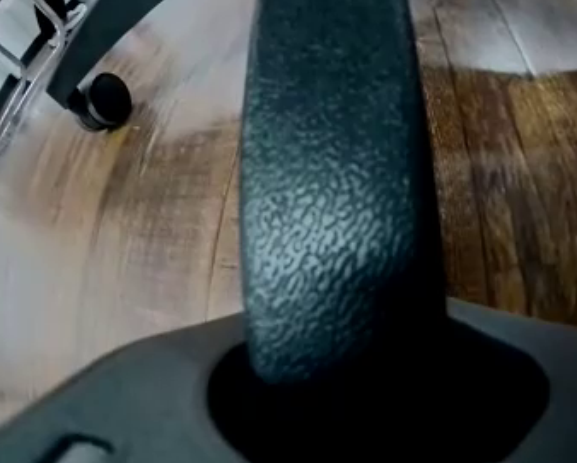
Prompt: The spot at pixel (212, 17) — depth?
Response: Around 28.4 centimeters.

Prompt: Depth of the spot at pixel (233, 79) from the viewer?
Response: Its depth is about 22.3 centimeters.

Prompt: what is distance of the spot at pixel (373, 238) to the camera
Response: The camera is 7.6 centimeters from the spot at pixel (373, 238).

Prompt: In this picture, how far from the camera is the spot at pixel (381, 48)?
Response: About 6.9 centimeters.

Prompt: How far away does the spot at pixel (361, 291) sit from the point where this was shot?
Response: Looks like 7.8 centimeters.

Prompt: Is the separation between the spot at pixel (374, 169) and the camera under 14 centimeters? (yes/no)
Response: yes

Prompt: depth of the spot at pixel (545, 233)
Response: That's 9.7 centimeters.

Prompt: Give me the direct distance from the spot at pixel (545, 233) to the spot at pixel (374, 169).
Response: Close to 11.6 centimeters.

